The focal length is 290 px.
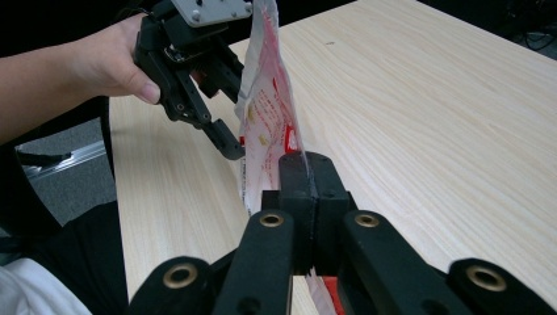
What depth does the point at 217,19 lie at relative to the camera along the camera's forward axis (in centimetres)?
20.0

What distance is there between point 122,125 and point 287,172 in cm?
39.3

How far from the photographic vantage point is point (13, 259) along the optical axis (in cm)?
36.1

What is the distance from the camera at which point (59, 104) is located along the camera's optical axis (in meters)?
0.302

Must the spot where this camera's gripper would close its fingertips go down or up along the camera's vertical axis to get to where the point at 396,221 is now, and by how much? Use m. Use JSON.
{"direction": "down", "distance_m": 0.052}

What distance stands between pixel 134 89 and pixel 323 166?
19.8cm

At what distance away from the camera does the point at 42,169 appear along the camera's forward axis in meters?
1.226

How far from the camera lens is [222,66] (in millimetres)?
261

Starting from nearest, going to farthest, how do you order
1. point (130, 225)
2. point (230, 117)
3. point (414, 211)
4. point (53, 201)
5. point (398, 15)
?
point (414, 211) < point (130, 225) < point (230, 117) < point (398, 15) < point (53, 201)

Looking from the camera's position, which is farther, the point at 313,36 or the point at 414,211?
the point at 313,36

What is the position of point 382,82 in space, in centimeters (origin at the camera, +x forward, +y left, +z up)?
(40.2, -14.9, 10.8)

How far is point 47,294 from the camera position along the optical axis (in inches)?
11.88

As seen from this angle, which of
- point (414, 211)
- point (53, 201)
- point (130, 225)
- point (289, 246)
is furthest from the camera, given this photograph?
point (53, 201)

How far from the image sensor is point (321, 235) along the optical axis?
8.2 centimetres

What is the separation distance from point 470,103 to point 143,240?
1.364 ft

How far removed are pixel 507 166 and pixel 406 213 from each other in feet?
0.409

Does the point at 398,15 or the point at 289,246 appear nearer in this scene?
the point at 289,246

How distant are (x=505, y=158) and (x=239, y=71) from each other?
0.291m

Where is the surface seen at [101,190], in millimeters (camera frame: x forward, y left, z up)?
(1122, 695, -130)

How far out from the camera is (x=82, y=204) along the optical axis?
1.097 m

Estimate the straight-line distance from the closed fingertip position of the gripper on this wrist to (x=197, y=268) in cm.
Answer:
6.0

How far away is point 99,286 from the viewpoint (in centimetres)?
33.6

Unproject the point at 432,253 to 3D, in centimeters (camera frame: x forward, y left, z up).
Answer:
(24.9, -13.7, -8.4)

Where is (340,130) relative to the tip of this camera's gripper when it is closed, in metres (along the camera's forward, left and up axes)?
(0.241, -0.070, 0.042)

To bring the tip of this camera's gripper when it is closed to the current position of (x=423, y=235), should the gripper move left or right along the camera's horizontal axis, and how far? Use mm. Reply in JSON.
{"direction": "right", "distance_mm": 125}

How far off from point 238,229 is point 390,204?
0.506 ft

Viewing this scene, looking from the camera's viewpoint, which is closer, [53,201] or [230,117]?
[230,117]
